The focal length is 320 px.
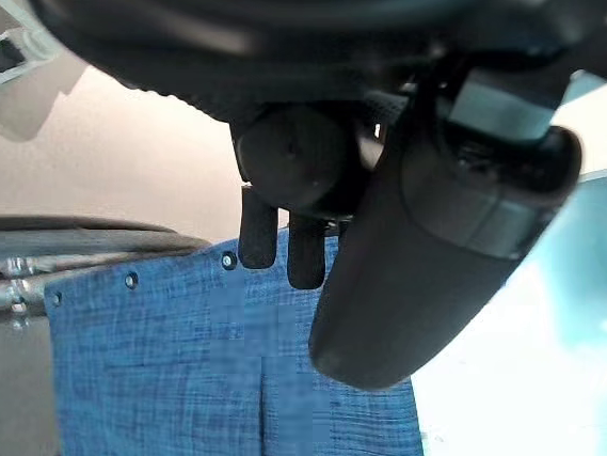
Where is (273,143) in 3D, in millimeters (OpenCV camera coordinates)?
(-7, -20, 76)

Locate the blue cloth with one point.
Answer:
[217,381]

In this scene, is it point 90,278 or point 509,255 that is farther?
point 90,278

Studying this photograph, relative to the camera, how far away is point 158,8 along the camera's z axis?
0.044 meters

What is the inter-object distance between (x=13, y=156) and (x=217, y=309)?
0.593 metres

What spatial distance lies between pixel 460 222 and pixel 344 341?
4.1cm

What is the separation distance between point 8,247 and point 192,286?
13.4 cm

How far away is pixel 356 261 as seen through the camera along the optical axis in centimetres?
6.6

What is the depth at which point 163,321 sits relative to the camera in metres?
0.278

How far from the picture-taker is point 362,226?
0.064 m

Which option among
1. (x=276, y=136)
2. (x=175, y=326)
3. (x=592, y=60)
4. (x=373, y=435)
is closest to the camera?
(x=592, y=60)

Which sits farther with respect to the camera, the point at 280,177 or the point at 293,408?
the point at 293,408

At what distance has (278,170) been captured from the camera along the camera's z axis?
78 mm

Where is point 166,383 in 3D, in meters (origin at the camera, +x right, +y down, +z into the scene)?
(-0.108, 0.124, 0.267)

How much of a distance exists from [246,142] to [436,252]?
5.0 centimetres

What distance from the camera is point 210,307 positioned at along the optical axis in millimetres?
258

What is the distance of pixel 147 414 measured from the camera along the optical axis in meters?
0.272

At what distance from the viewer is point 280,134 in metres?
0.075
